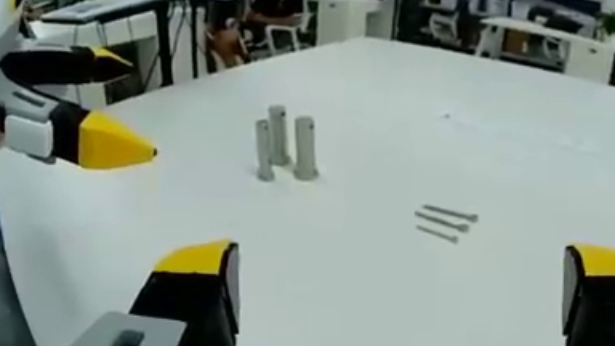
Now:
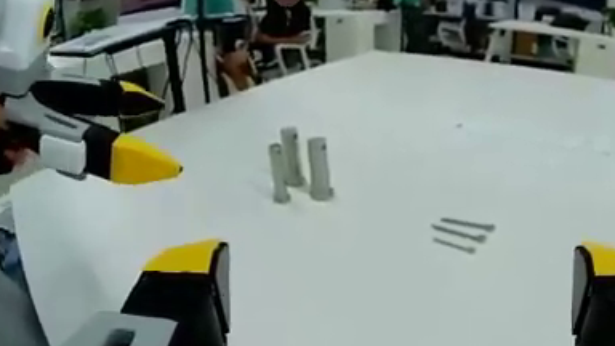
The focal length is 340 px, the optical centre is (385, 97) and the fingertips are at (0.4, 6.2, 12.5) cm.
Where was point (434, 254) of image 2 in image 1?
[419, 242]
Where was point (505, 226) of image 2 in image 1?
[488, 217]
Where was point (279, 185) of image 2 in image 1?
[264, 163]
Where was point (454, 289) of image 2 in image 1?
[436, 276]
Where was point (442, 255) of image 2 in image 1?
[427, 243]
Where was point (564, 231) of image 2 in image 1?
[551, 229]
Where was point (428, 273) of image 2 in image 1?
[411, 259]
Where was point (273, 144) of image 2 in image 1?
[260, 121]
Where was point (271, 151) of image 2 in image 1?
[258, 127]
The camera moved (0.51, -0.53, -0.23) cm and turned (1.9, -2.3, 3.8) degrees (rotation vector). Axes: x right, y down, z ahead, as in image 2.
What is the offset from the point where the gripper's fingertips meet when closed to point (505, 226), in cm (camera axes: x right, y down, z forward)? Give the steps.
Same point in image 1: (488, 217)
Lens distortion: too large to triangulate
Depth by eye: about 29.3 cm
Right of the camera: about 11.4 cm
Down from the camera: about 12.3 cm
Offset = (right, down, depth) - fingertips = (11.4, 12.3, 29.3) - (0.4, 6.2, 12.5) = (11.0, 6.1, 16.8) cm
Between the fingers? no
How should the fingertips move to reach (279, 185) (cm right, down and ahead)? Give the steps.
Same point in image 1: (264, 163)
Lens distortion: small
Corrected for the turn = (264, 163) rotated by (-1.9, 2.3, -3.8) degrees = (283, 181)
Shift in x = 283 - 279 = 4 px, too small to triangulate
Depth by eye: about 32.8 cm
Right of the camera: about -10.9 cm
Down from the camera: about 8.9 cm
Offset = (right, down, depth) - fingertips = (-10.9, 8.9, 32.8) - (0.4, 6.2, 12.5) = (-11.3, 2.7, 20.3) cm
Between the fingers? no
